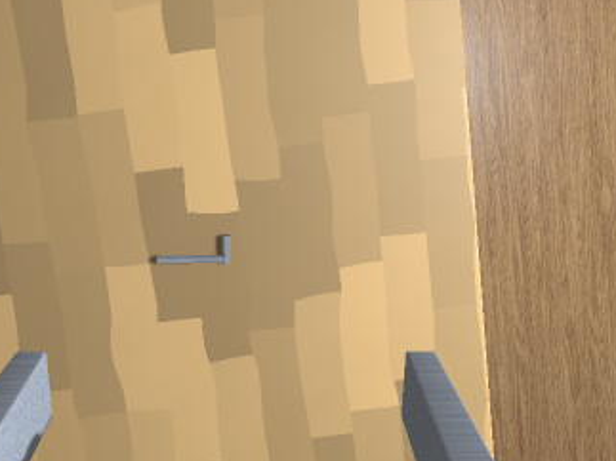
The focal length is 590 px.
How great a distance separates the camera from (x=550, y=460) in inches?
62.18

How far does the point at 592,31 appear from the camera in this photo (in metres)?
1.32

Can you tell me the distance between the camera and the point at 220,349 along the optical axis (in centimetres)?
47.8

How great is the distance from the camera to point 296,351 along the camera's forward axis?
1.588 feet

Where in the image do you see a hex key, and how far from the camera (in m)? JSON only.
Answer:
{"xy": [201, 258], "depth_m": 0.452}

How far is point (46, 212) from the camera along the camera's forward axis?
43.8 cm
